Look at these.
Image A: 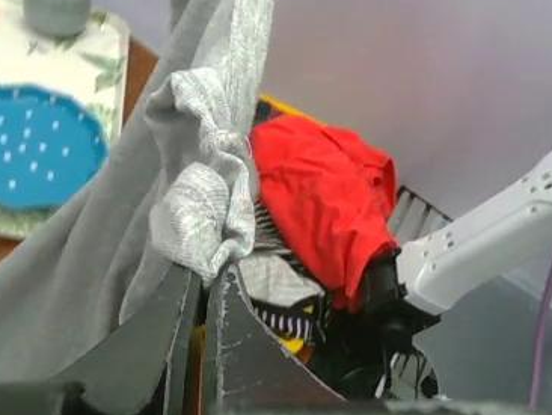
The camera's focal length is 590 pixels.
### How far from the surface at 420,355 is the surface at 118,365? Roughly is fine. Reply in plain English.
Somewhere around 28 in.

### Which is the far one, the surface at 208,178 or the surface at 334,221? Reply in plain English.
The surface at 334,221, it's more distant.

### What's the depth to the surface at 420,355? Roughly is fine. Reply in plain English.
Estimated at 29 in.

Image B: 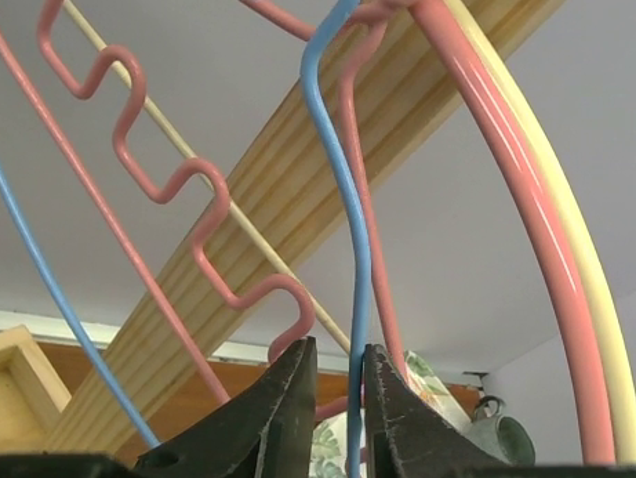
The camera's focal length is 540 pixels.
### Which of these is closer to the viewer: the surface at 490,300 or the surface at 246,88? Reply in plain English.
The surface at 246,88.

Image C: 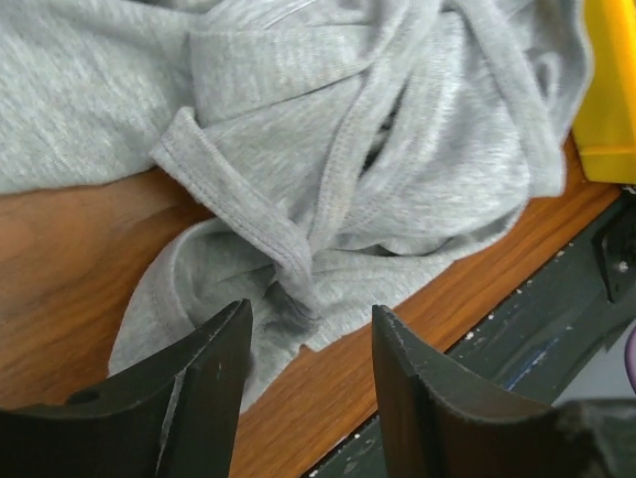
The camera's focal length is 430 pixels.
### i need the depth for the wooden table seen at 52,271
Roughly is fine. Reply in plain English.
The camera is 6 in from the wooden table seen at 52,271.

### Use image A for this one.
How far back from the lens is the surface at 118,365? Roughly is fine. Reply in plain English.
It's 3 in away.

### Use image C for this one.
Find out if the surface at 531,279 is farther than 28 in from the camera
no

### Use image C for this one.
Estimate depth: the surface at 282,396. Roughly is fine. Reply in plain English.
Depth: 9 in.

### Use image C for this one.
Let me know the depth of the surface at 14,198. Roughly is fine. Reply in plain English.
That's 6 in.

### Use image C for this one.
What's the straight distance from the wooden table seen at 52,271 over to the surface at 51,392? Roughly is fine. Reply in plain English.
Roughly 2 in in a straight line.

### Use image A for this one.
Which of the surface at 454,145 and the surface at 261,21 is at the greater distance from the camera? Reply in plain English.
That's the surface at 454,145.

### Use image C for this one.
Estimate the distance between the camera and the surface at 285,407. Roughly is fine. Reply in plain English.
The camera is 9 in from the surface at 285,407.

